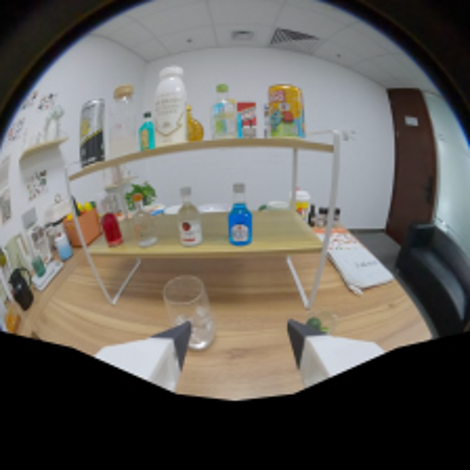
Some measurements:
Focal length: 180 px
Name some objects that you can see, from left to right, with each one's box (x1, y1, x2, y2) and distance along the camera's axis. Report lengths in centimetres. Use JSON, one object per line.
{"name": "two-tier wooden shelf", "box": [65, 130, 340, 308], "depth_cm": 34.9}
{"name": "red bottle", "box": [101, 197, 124, 248], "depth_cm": 29.6}
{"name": "clear glass bottle", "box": [109, 84, 138, 157], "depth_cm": 22.4}
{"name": "clear glass bottle", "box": [132, 193, 157, 248], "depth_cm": 29.0}
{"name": "clear glass bottle", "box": [138, 111, 155, 151], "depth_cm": 31.0}
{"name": "white bottle", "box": [155, 67, 187, 147], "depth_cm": 19.4}
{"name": "clear drinking glass", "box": [164, 275, 216, 350], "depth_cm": 29.1}
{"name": "clear glass bottle", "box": [178, 187, 201, 248], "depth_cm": 28.3}
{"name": "clear glass bottle", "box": [187, 105, 204, 141], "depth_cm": 31.4}
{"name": "bottle with green cap", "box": [212, 84, 237, 138], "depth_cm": 21.4}
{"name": "clear glass bottle", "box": [229, 183, 252, 245], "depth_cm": 28.4}
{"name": "yellow can", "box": [269, 84, 304, 138], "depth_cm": 19.7}
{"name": "clear drinking glass", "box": [306, 311, 338, 336], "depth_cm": 27.7}

